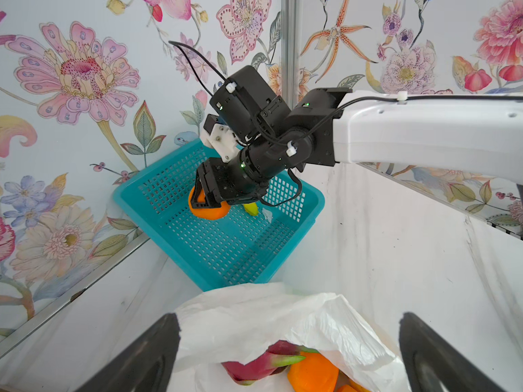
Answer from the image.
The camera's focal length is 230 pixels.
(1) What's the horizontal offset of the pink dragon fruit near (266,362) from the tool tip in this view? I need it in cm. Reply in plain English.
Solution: To be in line with the pink dragon fruit near (266,362), the fingertips should slide 2.8 cm to the left.
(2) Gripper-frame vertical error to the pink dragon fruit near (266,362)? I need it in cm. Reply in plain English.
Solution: The TCP, moving up or down in the gripper's frame to center on the pink dragon fruit near (266,362), needs to go 22.9 cm down.
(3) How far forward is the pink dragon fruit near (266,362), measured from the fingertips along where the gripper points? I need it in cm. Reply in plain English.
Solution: The gripper's remaining advance to be level with the pink dragon fruit near (266,362) is 11.7 cm.
